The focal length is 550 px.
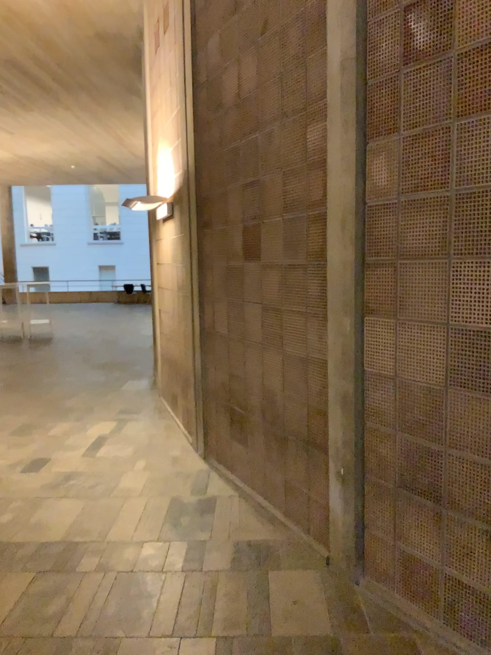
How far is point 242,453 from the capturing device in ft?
12.2

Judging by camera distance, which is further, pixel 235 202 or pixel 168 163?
pixel 168 163

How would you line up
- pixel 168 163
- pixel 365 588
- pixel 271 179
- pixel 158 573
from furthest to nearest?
pixel 168 163
pixel 271 179
pixel 158 573
pixel 365 588

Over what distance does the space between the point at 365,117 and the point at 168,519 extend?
8.21ft

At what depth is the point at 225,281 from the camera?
380cm

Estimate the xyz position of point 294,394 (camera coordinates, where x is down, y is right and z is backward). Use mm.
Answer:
(383, 266, -3066)

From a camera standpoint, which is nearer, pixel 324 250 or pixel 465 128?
pixel 465 128

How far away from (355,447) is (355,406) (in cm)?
20

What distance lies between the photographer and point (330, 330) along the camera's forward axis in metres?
2.64

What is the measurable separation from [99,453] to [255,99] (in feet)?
9.72

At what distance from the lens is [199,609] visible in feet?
8.22

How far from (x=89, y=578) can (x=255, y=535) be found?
37.0 inches

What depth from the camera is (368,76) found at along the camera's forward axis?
235 centimetres

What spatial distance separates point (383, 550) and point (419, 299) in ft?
3.83

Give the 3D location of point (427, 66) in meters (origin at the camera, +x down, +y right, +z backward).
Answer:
(-1.00, 0.69, -2.11)

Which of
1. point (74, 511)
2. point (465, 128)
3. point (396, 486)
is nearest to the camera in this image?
point (465, 128)

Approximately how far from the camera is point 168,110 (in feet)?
14.9

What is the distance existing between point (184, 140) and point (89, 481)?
268cm

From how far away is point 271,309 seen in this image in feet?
10.6

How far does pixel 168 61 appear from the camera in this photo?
445 centimetres

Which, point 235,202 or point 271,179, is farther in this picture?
point 235,202

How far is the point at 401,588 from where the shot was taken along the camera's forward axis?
2.42m

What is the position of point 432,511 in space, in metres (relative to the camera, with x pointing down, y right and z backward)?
(0.77, 0.77, -2.26)
